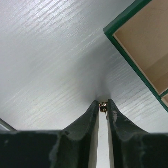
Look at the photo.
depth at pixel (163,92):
0.113 m.
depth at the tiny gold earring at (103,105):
0.147 m.
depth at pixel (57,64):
0.134 m.
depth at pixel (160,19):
0.107 m.
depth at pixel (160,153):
0.029 m.
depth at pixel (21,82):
0.144 m.
